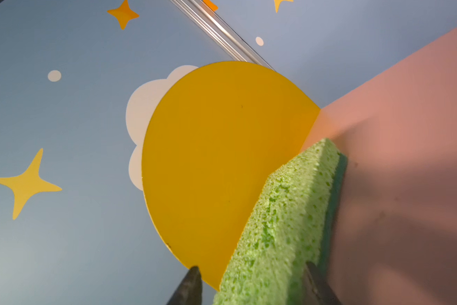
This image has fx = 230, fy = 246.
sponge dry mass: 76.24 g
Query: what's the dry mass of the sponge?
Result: 76.24 g
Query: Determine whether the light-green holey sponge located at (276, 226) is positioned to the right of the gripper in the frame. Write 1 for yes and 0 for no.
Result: 1
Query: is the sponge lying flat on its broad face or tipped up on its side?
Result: It's tipped up on its side.
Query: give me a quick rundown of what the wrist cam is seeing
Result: A light-green sponge with a darker green backing is at the bottom, with dark gripper tips at the lower edge. Behind it is a flat yellow round shape on a blue surface printed with stars, dots and a white cloud. The right side is a pinkish surface, and a shiny metallic bar or tube shows at the top.
